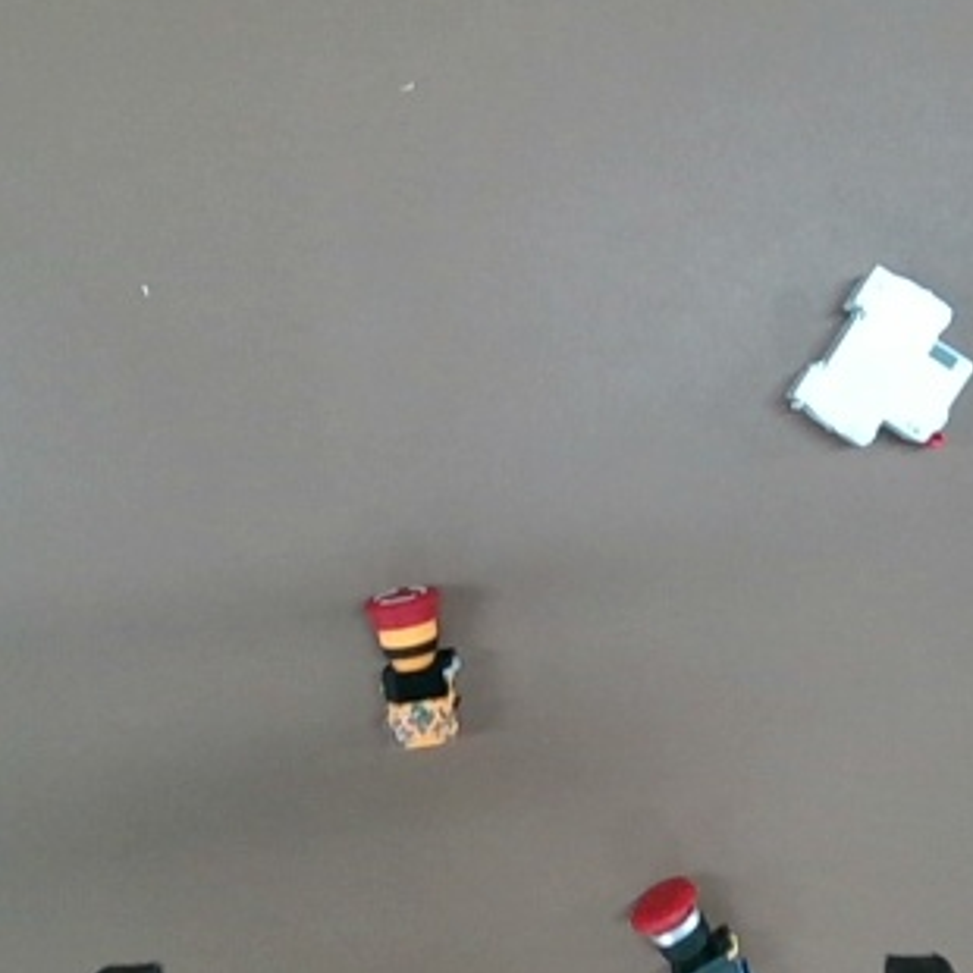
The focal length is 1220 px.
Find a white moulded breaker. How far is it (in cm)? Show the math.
Pixel: (889, 375)
Edges: (847, 441), (937, 297)
Apparent size = sqrt((937 - 847)^2 + (441 - 297)^2) = 170 px
Physical size ≈ 7.9 cm
Distance from the camera = focal length * physical size / apparent size = 1220 * 7.9 / 170 = 56.7 cm
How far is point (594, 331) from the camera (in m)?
0.61
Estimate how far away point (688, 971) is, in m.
0.62
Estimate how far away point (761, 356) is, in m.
0.61
